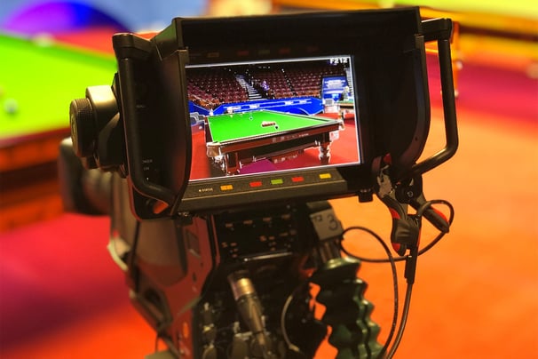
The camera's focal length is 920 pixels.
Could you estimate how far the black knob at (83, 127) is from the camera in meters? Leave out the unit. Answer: 0.858
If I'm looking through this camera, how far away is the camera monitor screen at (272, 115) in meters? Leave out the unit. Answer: 0.887
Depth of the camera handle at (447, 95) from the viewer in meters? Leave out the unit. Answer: 0.848
